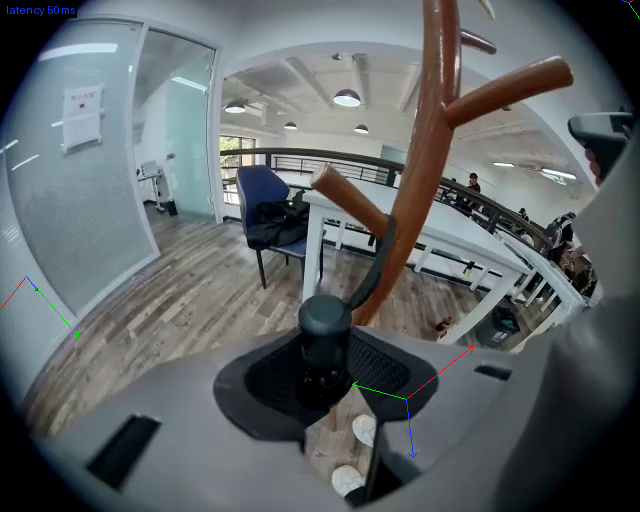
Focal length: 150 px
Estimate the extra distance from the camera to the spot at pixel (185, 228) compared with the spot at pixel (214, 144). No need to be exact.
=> Approx. 1 ft.
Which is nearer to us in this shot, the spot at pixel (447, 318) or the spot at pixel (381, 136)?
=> The spot at pixel (447, 318).
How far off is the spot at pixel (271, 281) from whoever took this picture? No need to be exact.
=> Approx. 4 ft.
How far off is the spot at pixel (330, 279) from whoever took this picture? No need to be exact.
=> Approx. 4 ft.
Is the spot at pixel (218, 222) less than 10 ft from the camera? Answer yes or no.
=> Yes.
